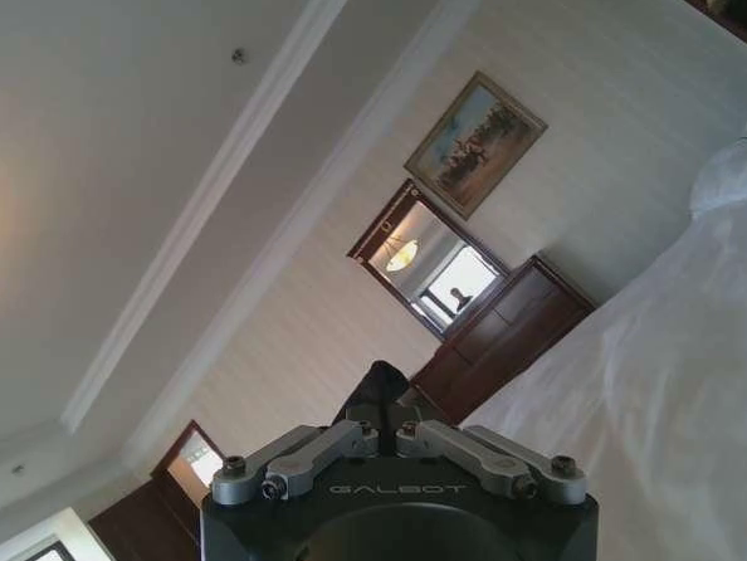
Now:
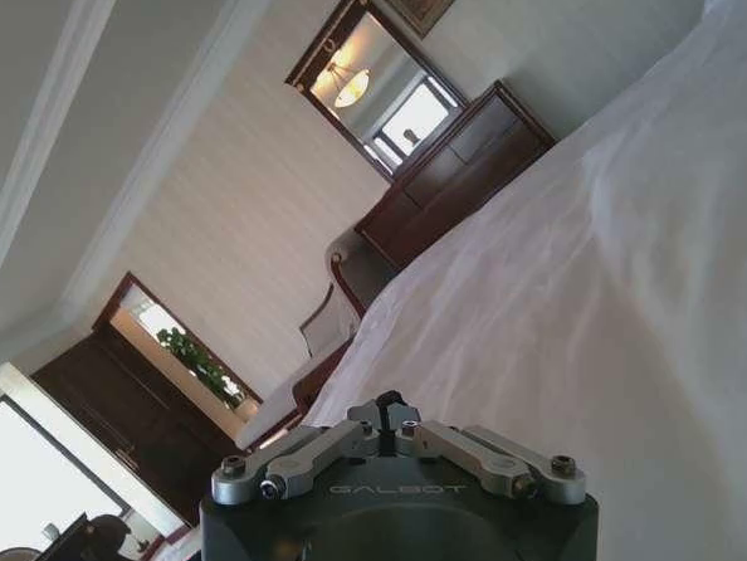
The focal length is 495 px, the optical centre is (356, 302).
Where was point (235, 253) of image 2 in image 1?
[294, 404]
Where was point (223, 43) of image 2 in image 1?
[296, 225]
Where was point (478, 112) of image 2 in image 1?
[518, 281]
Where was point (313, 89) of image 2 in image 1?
[371, 260]
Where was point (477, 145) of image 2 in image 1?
[519, 308]
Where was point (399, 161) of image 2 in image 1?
[447, 319]
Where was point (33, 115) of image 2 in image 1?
[140, 284]
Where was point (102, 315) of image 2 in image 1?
[162, 461]
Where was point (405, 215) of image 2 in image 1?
[456, 371]
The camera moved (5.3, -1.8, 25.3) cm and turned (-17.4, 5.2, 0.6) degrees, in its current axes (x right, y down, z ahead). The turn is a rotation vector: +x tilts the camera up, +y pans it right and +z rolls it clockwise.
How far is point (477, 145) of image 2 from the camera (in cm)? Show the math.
Match in image 1: (519, 308)
Lens distortion: small
Without the rotation = (519, 308) rotated by (17.4, -5.2, -0.6) degrees = (475, 154)
Shift in y = 154 - 145 = 9 px, too small to triangulate
Depth ≈ 265.0 cm
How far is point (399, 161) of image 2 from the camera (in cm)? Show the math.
Match in image 1: (447, 319)
Lens distortion: small
Without the rotation = (447, 319) rotated by (17.4, -5.2, -0.6) degrees = (403, 165)
Shift in x = 403 - 399 = 4 px, too small to triangulate
Depth ≈ 325.0 cm
